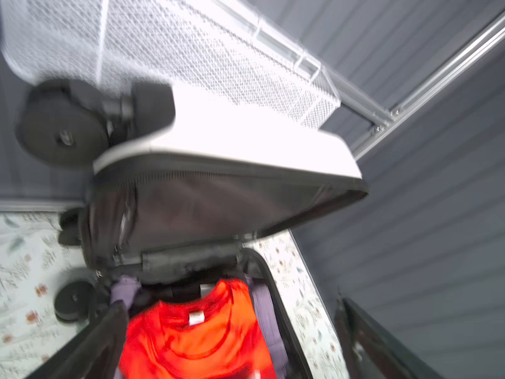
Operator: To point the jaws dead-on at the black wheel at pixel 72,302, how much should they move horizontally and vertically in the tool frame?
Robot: The gripper should go 26.2 cm left and 22.6 cm down.
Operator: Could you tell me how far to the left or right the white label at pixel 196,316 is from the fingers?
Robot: Around 5.9 cm left.
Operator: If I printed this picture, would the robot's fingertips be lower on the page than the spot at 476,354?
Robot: No.
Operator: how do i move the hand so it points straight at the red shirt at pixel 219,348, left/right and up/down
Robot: Slide 1.9 cm left and 31.4 cm down.
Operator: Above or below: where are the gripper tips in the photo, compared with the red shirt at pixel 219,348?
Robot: In the photo, the gripper tips are above the red shirt at pixel 219,348.
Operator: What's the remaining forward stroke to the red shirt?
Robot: The red shirt: 15.7 cm.
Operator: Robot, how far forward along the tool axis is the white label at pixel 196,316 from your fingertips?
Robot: 18.3 cm.
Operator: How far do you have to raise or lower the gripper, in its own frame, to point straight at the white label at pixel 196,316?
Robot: Go 27.0 cm down.
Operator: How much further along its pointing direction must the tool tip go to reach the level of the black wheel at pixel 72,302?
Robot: That'd be 17.9 cm.
